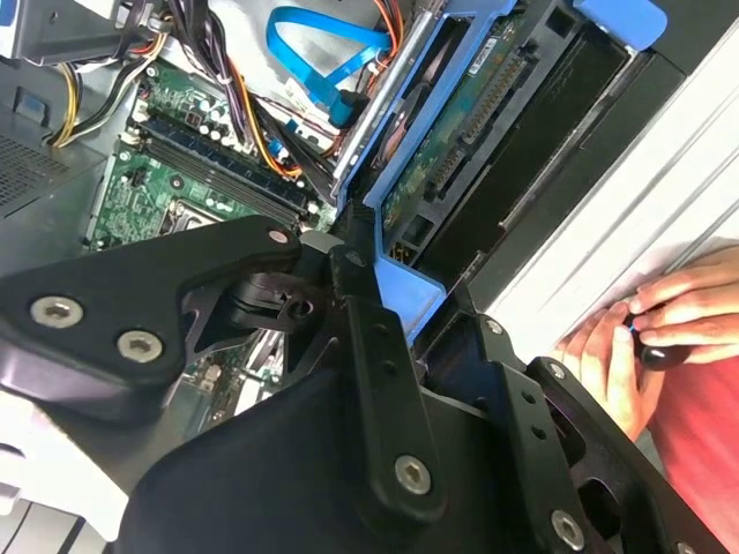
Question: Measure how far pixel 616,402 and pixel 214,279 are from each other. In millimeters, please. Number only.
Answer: 452

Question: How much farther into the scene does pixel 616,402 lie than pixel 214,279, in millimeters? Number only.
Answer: 342

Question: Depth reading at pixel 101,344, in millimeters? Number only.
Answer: 65

